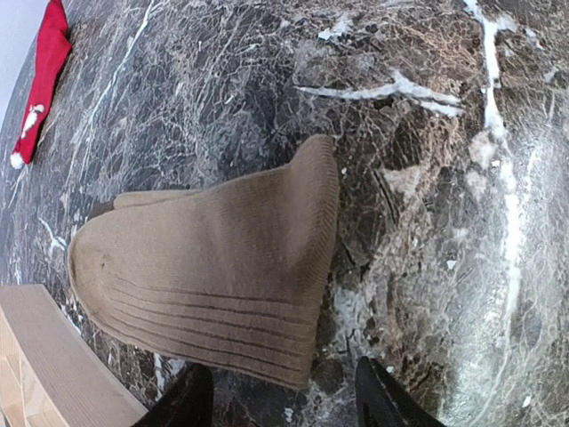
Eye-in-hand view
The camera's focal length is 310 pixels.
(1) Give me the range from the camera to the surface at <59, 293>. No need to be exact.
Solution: 21 cm
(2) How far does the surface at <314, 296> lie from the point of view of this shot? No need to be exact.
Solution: 11 cm
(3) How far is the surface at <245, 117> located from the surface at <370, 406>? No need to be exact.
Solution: 13 cm
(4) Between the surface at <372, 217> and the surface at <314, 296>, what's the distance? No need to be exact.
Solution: 4 cm
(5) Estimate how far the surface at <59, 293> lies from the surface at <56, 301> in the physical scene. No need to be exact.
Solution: 1 cm
